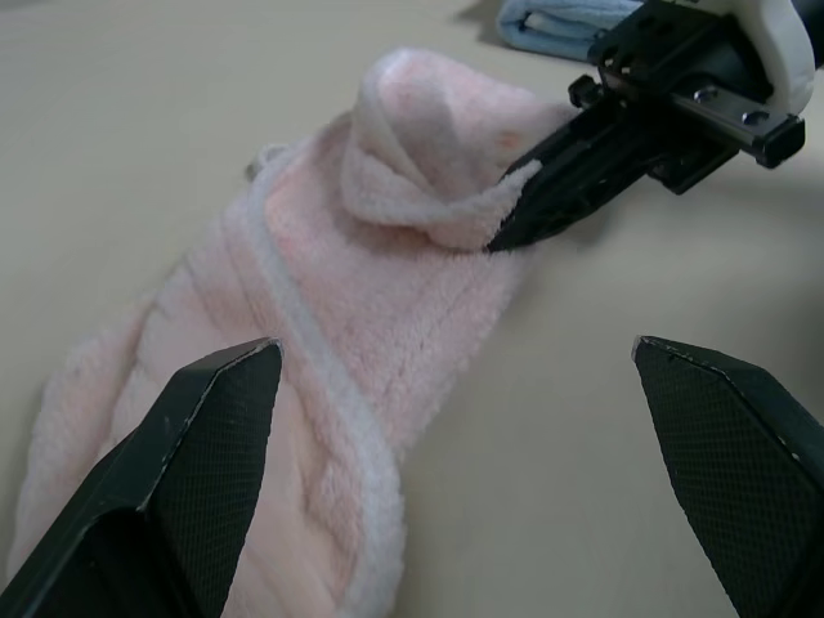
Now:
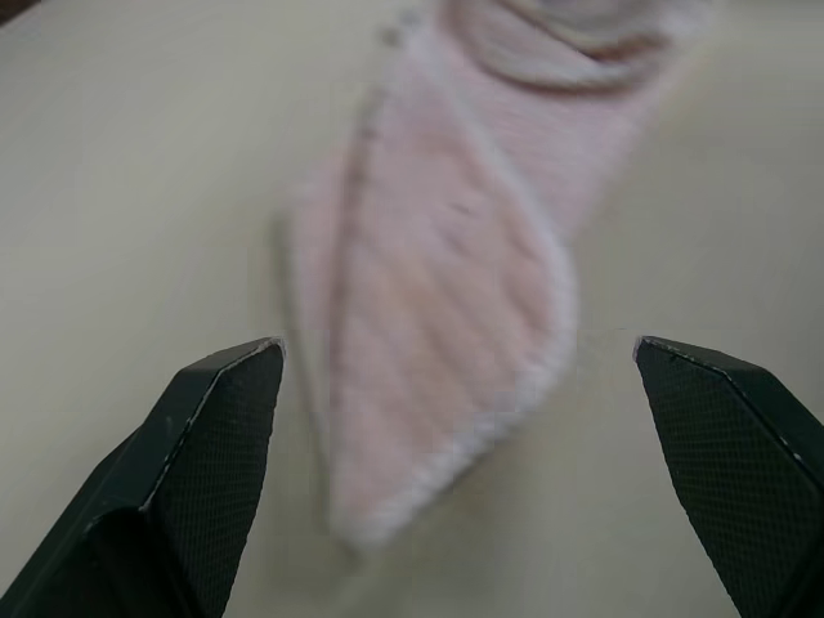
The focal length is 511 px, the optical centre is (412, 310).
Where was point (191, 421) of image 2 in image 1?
on the gripper
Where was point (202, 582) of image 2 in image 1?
on the gripper
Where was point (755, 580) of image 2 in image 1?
on the gripper
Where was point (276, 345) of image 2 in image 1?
on the gripper
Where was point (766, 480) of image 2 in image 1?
on the gripper
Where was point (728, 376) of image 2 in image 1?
on the gripper
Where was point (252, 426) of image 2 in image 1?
on the gripper
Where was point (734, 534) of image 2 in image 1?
on the gripper
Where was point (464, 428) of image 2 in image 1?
out of view
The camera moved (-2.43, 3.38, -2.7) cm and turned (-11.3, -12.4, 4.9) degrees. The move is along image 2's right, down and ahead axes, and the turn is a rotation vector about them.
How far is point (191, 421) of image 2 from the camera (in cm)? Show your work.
Match in image 1: it moves with the camera, so can't triangulate
Estimated depth ~ 6.4 cm
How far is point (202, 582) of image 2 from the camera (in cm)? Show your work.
Match in image 1: it moves with the camera, so can't triangulate
Estimated depth ~ 6.4 cm
